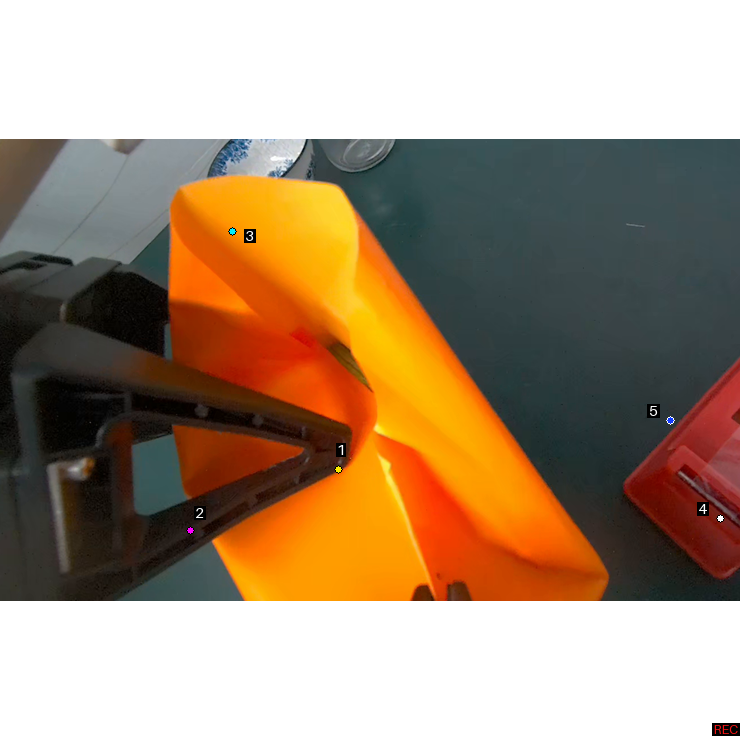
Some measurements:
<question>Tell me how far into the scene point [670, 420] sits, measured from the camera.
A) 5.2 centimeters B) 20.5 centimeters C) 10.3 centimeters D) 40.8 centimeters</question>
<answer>B) 20.5 centimeters</answer>
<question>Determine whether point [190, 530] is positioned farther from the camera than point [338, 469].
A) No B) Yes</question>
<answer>A) No</answer>
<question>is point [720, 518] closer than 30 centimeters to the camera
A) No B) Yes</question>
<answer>B) Yes</answer>
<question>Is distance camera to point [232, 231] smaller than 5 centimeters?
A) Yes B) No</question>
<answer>B) No</answer>
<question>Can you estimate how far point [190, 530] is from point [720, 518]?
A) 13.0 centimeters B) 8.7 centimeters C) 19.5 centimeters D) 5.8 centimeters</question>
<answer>C) 19.5 centimeters</answer>
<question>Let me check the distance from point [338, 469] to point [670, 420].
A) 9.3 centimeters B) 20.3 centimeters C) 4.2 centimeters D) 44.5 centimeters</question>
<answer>B) 20.3 centimeters</answer>
